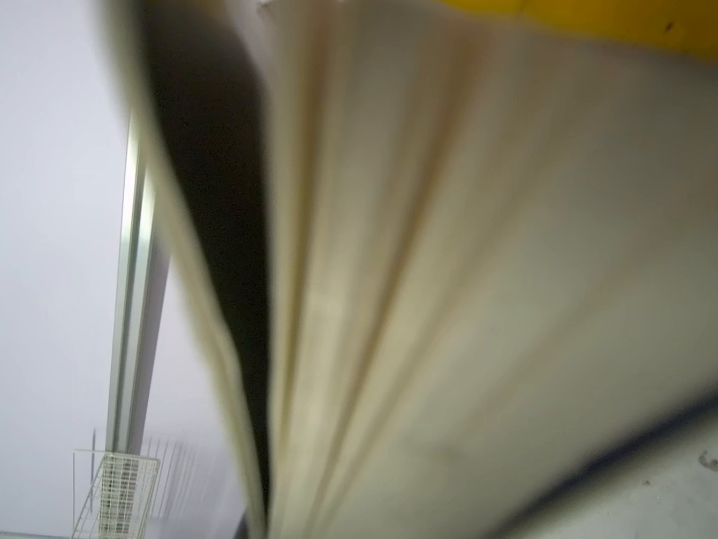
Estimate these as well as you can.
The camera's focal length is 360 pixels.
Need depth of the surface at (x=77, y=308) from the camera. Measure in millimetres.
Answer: 386 millimeters
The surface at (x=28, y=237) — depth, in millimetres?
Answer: 334 millimeters
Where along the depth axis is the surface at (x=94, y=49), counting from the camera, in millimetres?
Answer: 272 millimeters
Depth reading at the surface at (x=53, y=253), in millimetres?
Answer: 348 millimeters
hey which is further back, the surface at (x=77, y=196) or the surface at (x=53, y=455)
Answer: the surface at (x=53, y=455)
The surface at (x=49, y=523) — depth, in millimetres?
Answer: 606 millimeters
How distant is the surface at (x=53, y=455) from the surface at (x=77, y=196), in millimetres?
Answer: 450 millimeters
